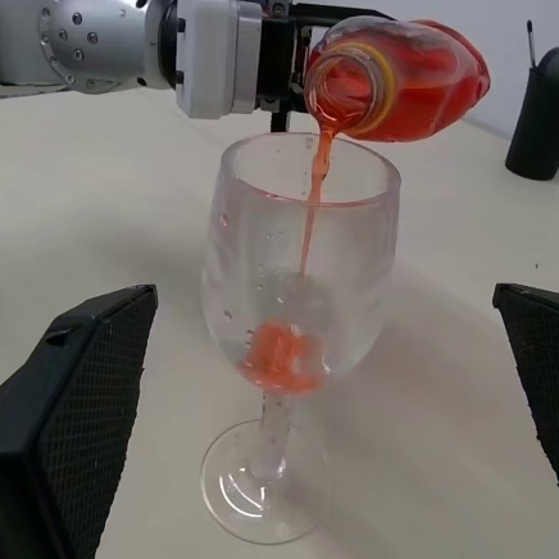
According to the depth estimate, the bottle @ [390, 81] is 185mm from the camera.
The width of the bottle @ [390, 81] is 46mm.
